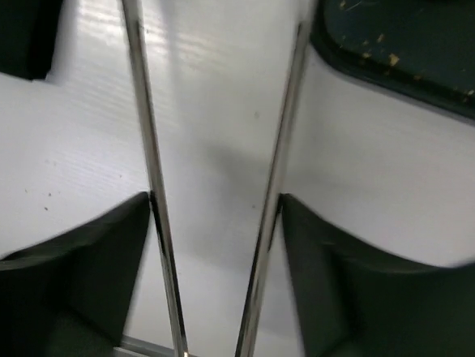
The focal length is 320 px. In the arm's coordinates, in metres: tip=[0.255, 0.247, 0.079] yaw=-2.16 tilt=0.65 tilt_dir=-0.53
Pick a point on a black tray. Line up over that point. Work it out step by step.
Black tray: pixel (400, 34)
Going straight down, the gripper lands at: (222, 167)
Error right in the picture ≈ 0.106 m
Error up in the picture ≈ 0.083 m
Picture right, in the arm's axes = (cos(yaw), sin(yaw)) = (cos(-2.16), sin(-2.16)) = (-0.556, -0.831)
Picture up, in the arm's axes = (-sin(yaw), cos(yaw)) = (0.831, -0.556)
Move = error right · picture right + error up · picture up = 0.106 · (-0.556, -0.831) + 0.083 · (0.831, -0.556) = (0.010, -0.134) m
New position = tip + move = (0.255, 0.247) + (0.010, -0.134) = (0.265, 0.113) m
Distance to move = √(0.010² + (-0.134)²) = 0.134 m
Lined up before the move (within 0.02 m)? 0.134 ≥ 0.02, so no
